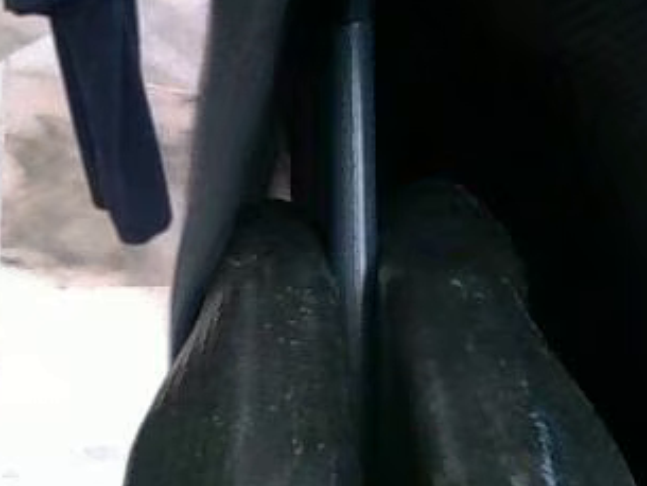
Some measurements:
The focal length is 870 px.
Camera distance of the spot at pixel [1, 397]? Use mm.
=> 901
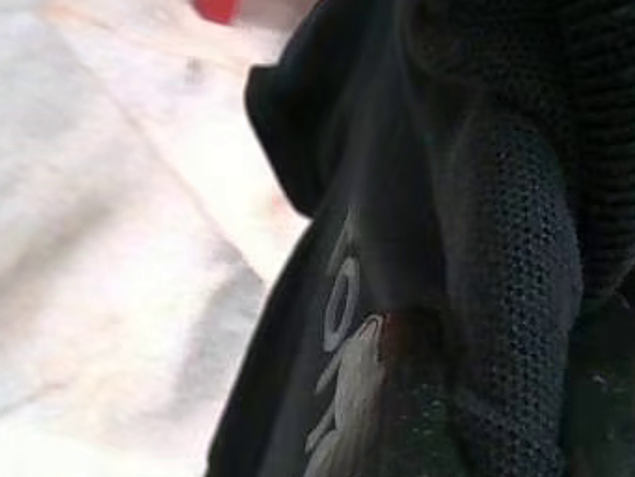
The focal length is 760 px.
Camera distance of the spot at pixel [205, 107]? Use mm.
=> 1007
